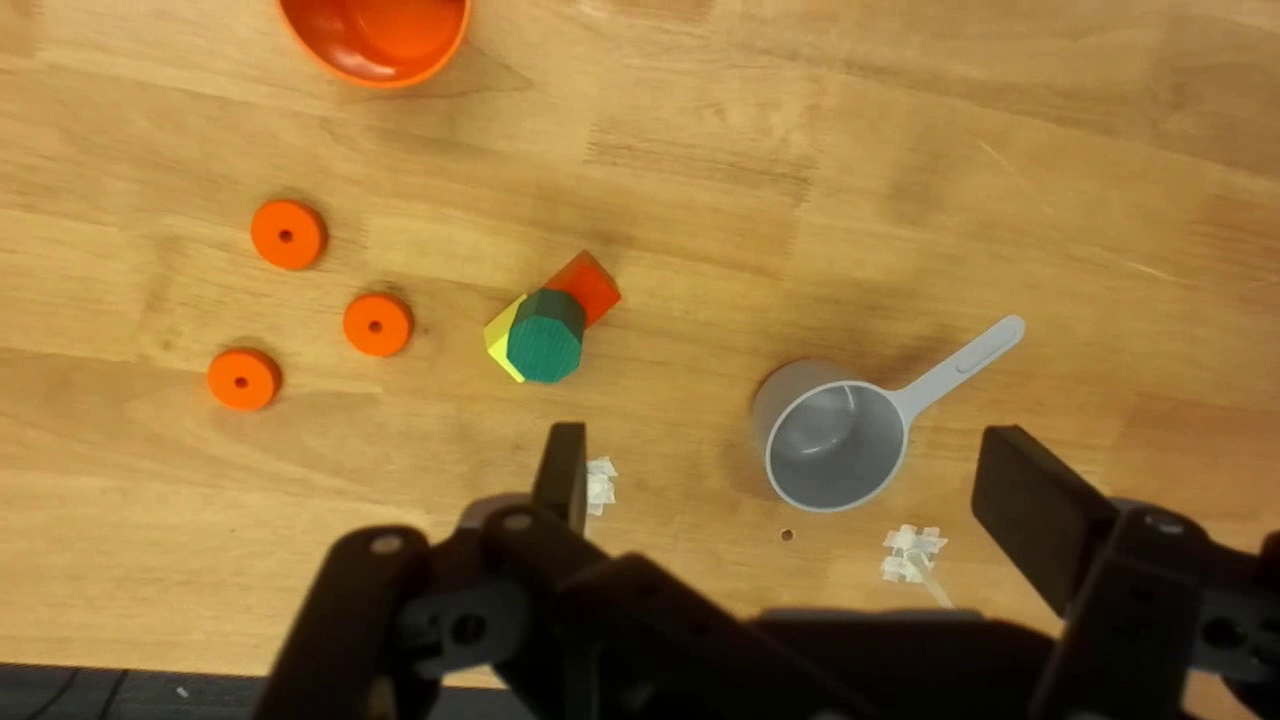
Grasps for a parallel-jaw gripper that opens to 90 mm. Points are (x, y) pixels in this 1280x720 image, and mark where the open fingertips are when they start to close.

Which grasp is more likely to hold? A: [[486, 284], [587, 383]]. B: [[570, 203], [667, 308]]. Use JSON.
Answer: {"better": "A", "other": "misses"}

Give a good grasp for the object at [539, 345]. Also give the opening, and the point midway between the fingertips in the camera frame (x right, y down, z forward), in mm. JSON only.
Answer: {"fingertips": [[525, 276], [595, 355]], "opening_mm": 58, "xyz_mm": [-44, -26, 395]}

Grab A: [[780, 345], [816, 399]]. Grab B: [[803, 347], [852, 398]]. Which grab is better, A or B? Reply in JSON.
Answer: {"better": "A", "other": "blocked"}

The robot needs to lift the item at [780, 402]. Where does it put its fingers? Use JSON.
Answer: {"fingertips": [[755, 352], [804, 415]]}

